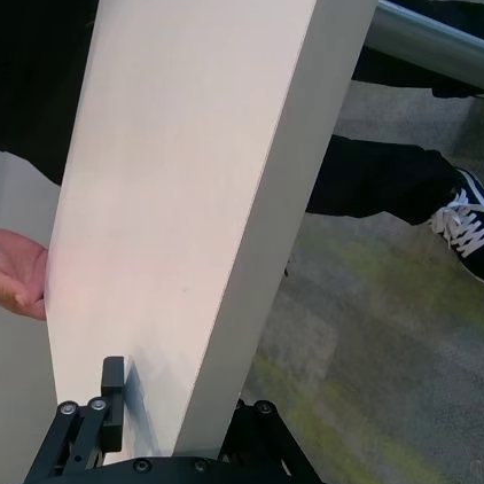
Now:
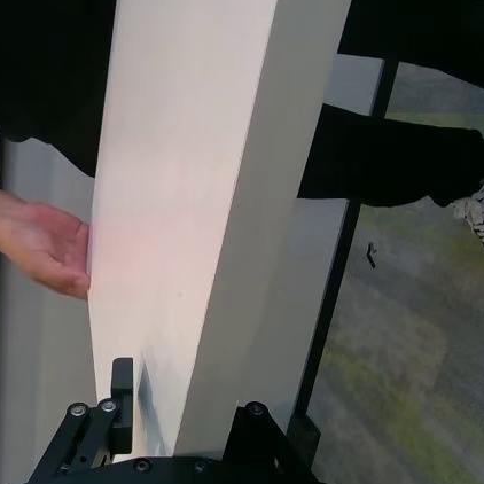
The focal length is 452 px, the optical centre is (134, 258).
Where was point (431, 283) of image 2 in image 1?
[329, 289]
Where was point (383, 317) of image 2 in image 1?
[291, 318]
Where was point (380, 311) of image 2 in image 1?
[289, 313]
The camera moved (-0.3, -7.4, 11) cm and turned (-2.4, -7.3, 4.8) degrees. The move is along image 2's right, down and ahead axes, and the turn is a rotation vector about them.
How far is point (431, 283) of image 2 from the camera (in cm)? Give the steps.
Match in image 1: (329, 289)
Lens distortion: small
With the camera's turn undone = (329, 289) rotated by (2.4, 7.3, -4.8) degrees = (403, 251)
Parallax in y = 251 − 283 = -32 px
Pixels from centre = 251 − 258 = -7 px
Depth = (focal length × move down − pixels from centre × move ahead) / parallax = (452 × (-7.4) − (-7) × 11) / (-32) = (-3344.8 − (-77)) / (-32) = -3267.8 / (-32) = 102.1 cm
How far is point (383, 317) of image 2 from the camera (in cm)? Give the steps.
Match in image 1: (291, 318)
Lens distortion: small
With the camera's turn undone = (291, 318) rotated by (2.4, 7.3, -4.8) degrees = (362, 285)
Parallax in y = 285 − 317 = -32 px
Pixels from centre = 285 − 258 = 27 px
Depth = (focal length × move down − pixels from centre × move ahead) / parallax = (452 × (-7.4) − 27 × 11) / (-32) = (-3344.8 − 297) / (-32) = -3641.8 / (-32) = 113.8 cm
